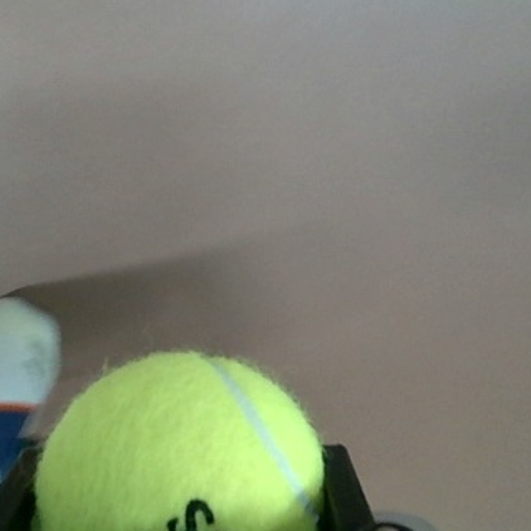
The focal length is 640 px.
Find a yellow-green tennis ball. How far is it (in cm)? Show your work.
Position in the image: (180, 478)
Endpoints: (37, 492), (321, 492)
Size in pixels = 321 - 37 = 284 px
Actual size ≈ 5.8 cm
Distance from the camera = focal length × actual size / size in pixels = 640 × 5.8 / 284 = 13.1 cm
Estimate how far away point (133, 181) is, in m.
0.416
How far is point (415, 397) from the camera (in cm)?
47.6
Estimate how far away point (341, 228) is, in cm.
43.2
